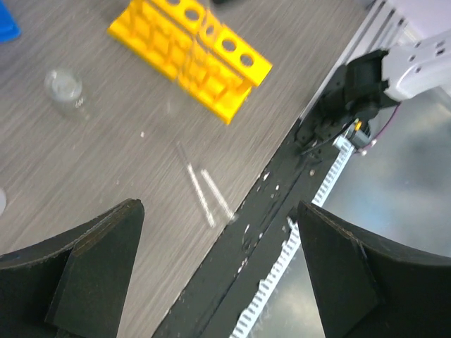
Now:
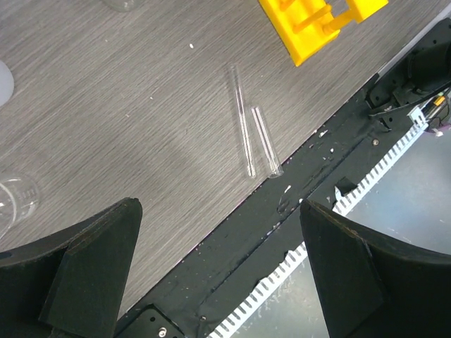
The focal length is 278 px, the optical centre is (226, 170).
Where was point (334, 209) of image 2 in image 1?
[291, 236]
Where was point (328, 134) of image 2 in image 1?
[271, 175]
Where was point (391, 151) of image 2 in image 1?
[328, 176]
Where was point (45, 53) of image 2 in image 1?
[27, 169]
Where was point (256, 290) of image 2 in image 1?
[239, 323]
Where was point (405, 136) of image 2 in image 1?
[336, 162]
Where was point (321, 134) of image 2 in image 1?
[265, 177]
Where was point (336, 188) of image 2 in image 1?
[288, 218]
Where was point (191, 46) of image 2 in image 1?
[142, 135]
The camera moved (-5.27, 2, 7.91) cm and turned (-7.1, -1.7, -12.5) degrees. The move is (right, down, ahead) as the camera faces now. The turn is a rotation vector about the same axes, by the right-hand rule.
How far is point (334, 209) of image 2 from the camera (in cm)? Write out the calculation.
Match in image 1: (291, 236)
Lens distortion: small
Corrected for the turn = (291, 236) rotated by (7.1, 1.7, 12.5) degrees = (286, 214)
Parallax in x = 286 − 334 = -48 px
Pixels from centre = 286 − 226 = 60 px
Depth = (focal length × move right − pixels from centre × move ahead) / parallax = (278 × (-5.27) − 60 × 7.91) / (-48) = (-1465.06 − 474.6) / (-48) = -1939.66 / (-48) = 40.4 cm
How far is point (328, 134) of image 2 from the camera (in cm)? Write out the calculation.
Match in image 1: (271, 175)
Lens distortion: small
Corrected for the turn = (271, 175) rotated by (7.1, 1.7, 12.5) degrees = (281, 151)
Parallax in x = 281 − 328 = -47 px
Pixels from centre = 281 − 226 = 55 px
Depth = (focal length × move right − pixels from centre × move ahead) / parallax = (278 × (-5.27) − 55 × 7.91) / (-47) = (-1465.06 − 435.05) / (-47) = -1900.11 / (-47) = 40.4 cm
